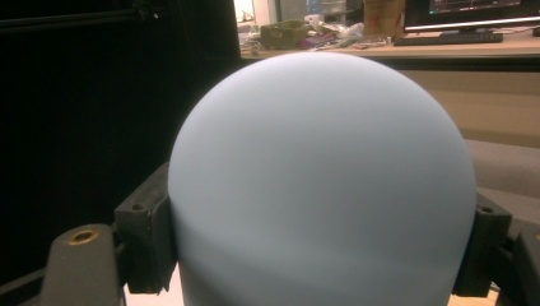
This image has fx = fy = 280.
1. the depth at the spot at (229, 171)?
2.6 inches
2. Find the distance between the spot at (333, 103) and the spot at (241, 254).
1.6 inches
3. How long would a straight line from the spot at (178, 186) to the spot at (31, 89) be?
47.0 inches
